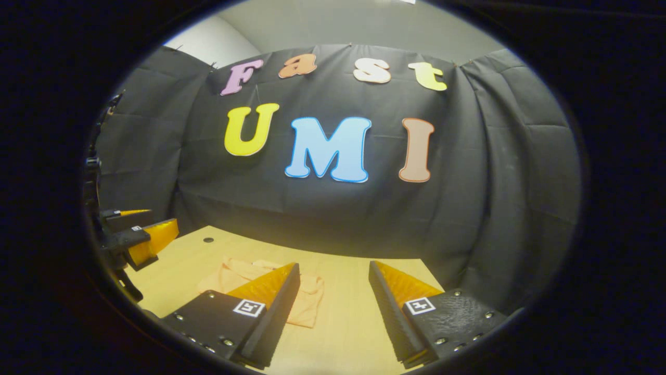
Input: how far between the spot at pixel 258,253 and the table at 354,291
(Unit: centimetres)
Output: about 40.9 centimetres
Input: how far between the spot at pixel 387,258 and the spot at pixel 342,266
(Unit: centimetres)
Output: about 22.5 centimetres
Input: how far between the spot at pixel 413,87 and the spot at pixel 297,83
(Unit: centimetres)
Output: about 57.2 centimetres
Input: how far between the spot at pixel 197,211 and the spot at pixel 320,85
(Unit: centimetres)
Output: about 101.7 centimetres
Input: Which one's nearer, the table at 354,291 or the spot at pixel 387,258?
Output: the table at 354,291
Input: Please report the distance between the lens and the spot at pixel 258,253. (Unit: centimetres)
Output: about 58.6 centimetres
